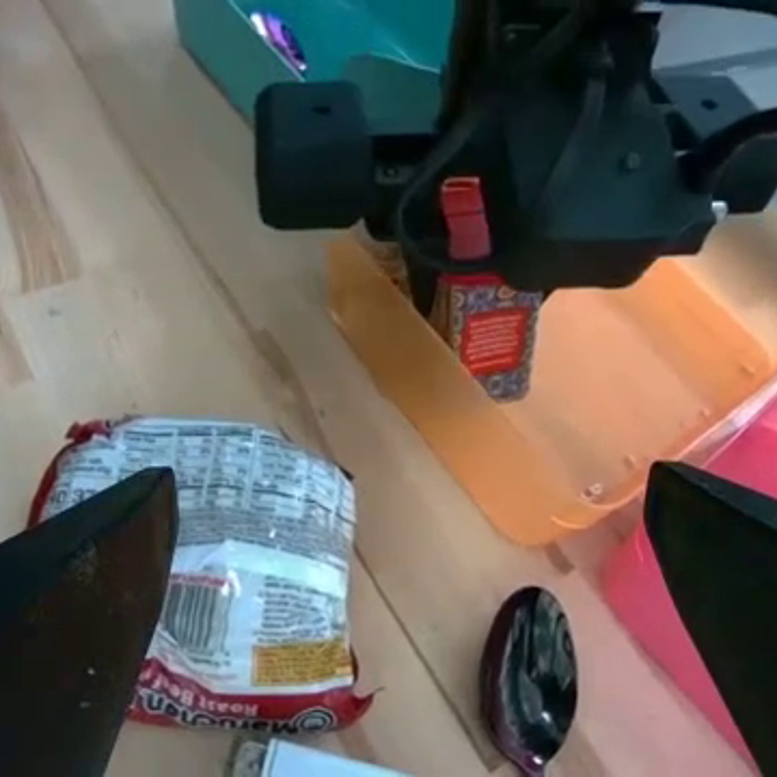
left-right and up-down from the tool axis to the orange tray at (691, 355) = right by 18.3 cm and down by 7.5 cm
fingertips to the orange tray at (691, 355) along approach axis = 30.1 cm
